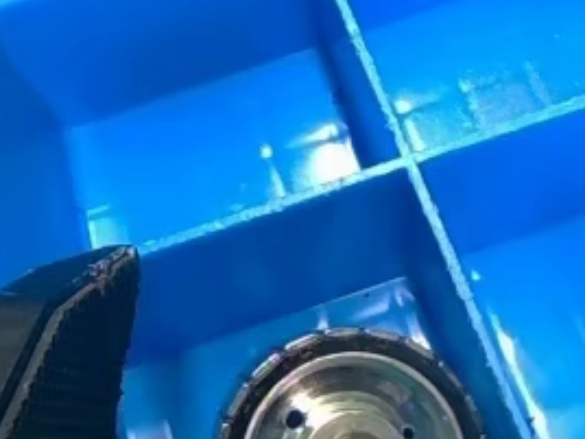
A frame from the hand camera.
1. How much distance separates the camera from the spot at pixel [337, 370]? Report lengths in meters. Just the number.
0.114
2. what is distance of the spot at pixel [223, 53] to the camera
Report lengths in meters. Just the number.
0.157
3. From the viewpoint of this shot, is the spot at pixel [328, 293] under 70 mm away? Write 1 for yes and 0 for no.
0
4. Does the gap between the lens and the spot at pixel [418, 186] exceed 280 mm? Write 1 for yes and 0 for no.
0
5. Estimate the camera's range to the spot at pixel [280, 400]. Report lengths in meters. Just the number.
0.113
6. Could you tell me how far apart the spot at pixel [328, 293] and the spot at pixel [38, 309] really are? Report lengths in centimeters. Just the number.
6.4
